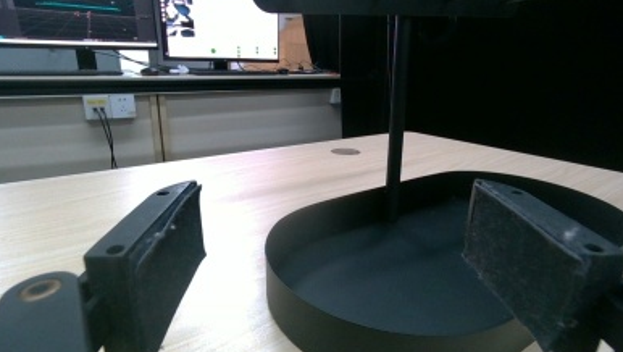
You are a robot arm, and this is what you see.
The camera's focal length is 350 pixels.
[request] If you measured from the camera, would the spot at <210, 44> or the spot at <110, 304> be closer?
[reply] spot at <110, 304>
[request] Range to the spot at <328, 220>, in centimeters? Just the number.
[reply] 28.2
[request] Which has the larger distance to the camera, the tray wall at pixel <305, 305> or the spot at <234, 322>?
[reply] spot at <234, 322>
